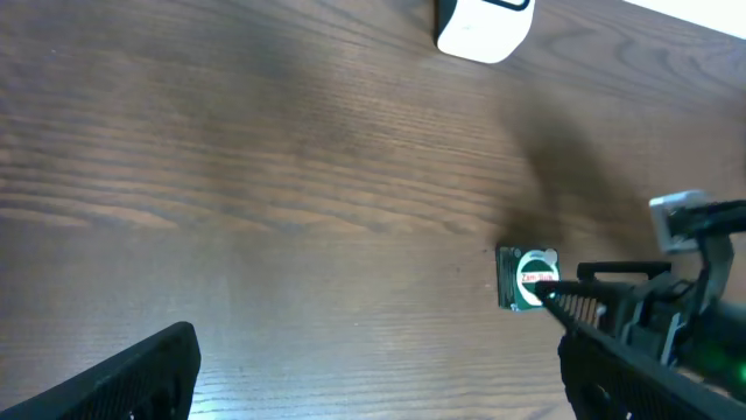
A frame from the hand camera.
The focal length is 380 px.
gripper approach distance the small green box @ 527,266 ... 247 millimetres
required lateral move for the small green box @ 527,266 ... right
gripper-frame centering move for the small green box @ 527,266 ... right 153 millimetres, then down 146 millimetres
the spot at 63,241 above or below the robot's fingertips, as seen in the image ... above
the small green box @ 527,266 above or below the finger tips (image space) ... above
